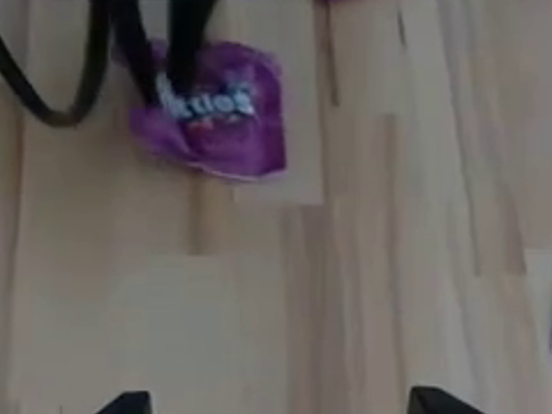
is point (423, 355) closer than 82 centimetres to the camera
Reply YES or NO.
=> YES
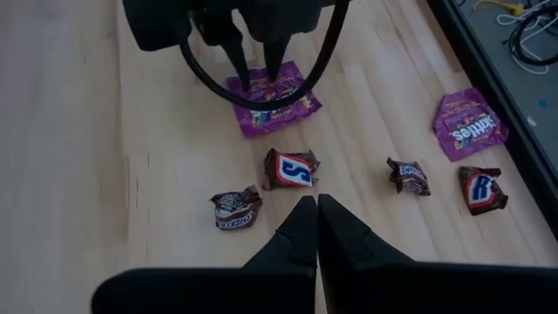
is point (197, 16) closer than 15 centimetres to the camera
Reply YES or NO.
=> NO
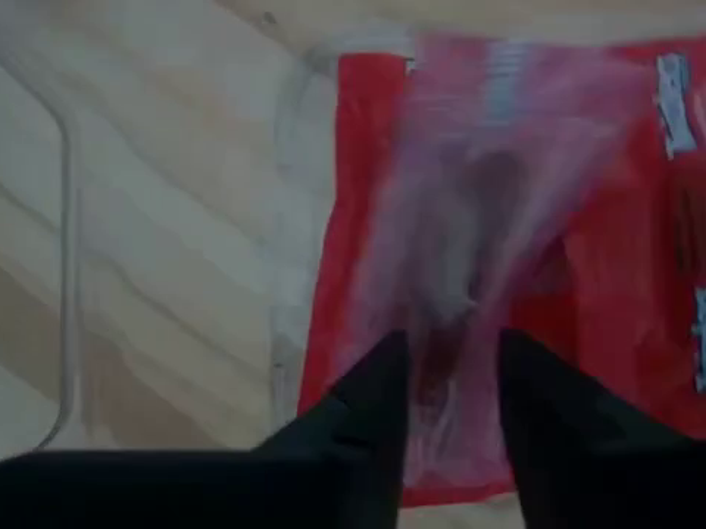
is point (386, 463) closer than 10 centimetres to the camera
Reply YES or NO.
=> YES
